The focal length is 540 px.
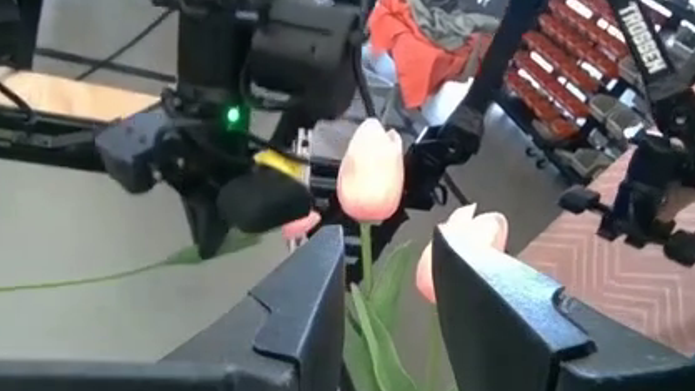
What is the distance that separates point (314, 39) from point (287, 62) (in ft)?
0.075

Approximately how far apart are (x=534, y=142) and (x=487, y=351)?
152.71 inches

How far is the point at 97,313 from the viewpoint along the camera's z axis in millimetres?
461

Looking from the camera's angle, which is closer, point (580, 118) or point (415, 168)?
point (415, 168)

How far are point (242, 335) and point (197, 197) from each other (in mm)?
359

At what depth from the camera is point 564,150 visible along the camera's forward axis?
3594mm

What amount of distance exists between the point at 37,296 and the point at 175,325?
11.6cm

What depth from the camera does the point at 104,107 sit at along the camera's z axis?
655mm

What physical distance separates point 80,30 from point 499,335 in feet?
8.099

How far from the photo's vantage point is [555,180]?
352.7cm

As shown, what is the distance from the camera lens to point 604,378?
0.175 ft

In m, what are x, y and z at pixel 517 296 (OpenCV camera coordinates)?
(0.023, 0.014, 0.075)

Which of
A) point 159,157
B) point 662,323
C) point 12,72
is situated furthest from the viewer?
point 662,323

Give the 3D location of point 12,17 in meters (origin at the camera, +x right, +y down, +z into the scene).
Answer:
(-0.303, -0.161, 0.470)

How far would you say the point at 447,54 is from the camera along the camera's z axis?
2.663 meters

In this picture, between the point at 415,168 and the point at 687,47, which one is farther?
the point at 687,47

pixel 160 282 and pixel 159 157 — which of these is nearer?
pixel 159 157

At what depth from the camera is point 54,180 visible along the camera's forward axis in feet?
1.767

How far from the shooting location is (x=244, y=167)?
396mm

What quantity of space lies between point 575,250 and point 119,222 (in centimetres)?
190.7

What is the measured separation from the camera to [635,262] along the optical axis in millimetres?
1890

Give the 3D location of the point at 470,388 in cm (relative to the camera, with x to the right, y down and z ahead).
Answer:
(2.0, 3.1, 8.8)

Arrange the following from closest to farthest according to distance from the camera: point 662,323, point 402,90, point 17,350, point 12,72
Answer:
1. point 17,350
2. point 12,72
3. point 662,323
4. point 402,90
